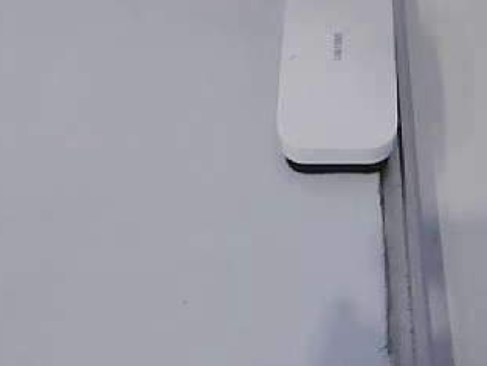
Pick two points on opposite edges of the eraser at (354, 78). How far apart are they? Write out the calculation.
Physical span ≈ 6.1 cm
Edge pixels: (279, 78), (396, 78)
Span in the image = 396 − 279 = 117 px
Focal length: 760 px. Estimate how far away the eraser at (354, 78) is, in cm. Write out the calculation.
Depth = focal length × physical span / span in the image = 760 × 6.1 / 117 = 39.6 cm
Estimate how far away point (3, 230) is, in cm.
38.4
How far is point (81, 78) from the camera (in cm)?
44.9
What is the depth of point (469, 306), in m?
0.361
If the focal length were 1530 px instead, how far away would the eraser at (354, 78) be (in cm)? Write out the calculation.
Depth = focal length × physical span / span in the image = 1530 × 6.1 / 117 = 79.8 cm
